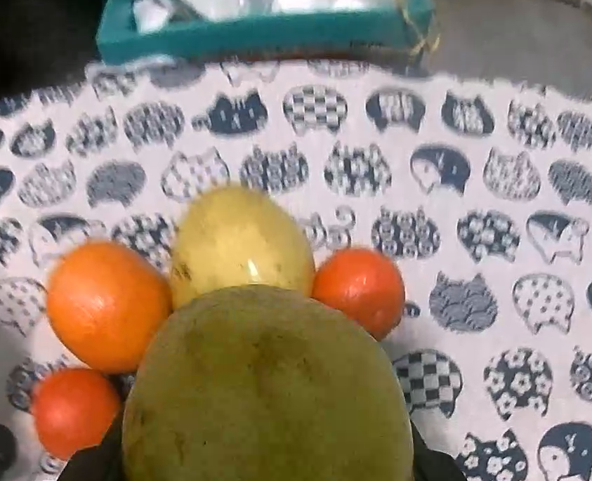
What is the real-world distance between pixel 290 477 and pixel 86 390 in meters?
0.135

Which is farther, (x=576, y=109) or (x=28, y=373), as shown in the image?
(x=576, y=109)

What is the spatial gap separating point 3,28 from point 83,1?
0.126 meters

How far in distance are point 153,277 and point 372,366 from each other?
127 millimetres

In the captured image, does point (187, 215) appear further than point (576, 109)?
No

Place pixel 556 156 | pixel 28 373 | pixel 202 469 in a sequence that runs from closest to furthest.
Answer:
pixel 202 469
pixel 28 373
pixel 556 156

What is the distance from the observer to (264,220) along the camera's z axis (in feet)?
0.570

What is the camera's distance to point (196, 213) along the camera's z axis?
18.0 cm

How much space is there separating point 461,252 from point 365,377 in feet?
0.599

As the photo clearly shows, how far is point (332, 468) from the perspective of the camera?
6.2 centimetres

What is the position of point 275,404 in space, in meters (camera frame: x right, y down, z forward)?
(-0.003, 0.026, 0.065)

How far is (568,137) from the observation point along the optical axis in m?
0.268

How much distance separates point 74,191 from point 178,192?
0.234ft

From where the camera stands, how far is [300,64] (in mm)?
286

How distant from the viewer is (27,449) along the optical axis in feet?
0.558

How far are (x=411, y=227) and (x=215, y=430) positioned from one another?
20.0cm

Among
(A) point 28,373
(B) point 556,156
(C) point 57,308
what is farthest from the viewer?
(B) point 556,156

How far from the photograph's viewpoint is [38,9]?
486mm

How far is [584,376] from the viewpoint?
19.1 cm

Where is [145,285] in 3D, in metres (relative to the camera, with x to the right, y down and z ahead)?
(-0.063, 0.018, 0.173)

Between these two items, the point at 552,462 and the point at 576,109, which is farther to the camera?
the point at 576,109

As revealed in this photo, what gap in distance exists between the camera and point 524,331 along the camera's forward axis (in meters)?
0.209

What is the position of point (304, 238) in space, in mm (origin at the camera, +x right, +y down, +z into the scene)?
(4, -1, 185)
